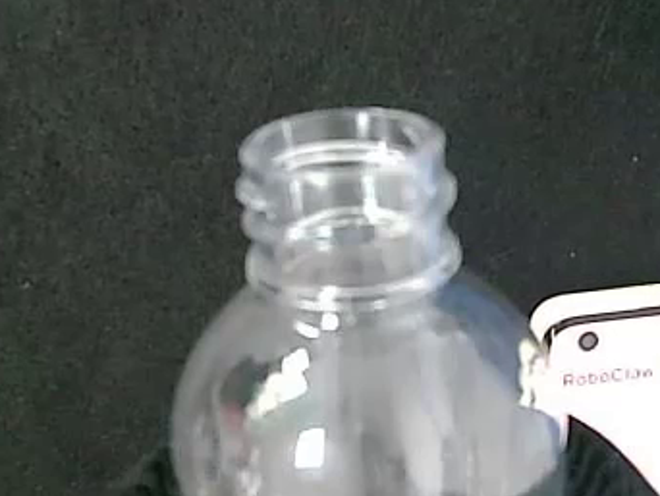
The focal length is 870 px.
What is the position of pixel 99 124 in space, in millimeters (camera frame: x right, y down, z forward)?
(-47, -25, 191)

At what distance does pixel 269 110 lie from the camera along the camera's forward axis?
0.191 m

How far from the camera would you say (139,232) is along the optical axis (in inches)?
7.74

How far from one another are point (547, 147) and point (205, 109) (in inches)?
2.95

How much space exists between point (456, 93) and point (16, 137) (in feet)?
0.301

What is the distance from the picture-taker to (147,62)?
188 millimetres

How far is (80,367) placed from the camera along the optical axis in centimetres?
20.4

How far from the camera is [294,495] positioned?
0.099 metres

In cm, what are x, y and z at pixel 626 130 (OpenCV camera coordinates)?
(6.7, -2.7, 19.5)

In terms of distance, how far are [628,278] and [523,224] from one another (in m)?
0.030

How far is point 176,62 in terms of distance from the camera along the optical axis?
188mm

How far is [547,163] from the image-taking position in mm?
196

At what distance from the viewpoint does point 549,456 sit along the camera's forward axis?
105 mm

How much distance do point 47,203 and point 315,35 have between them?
0.219ft

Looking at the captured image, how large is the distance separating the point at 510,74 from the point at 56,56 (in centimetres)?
9.4

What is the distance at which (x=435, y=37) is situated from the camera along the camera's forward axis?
189mm

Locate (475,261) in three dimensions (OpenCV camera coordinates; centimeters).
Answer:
(3.4, 0.3, 20.2)
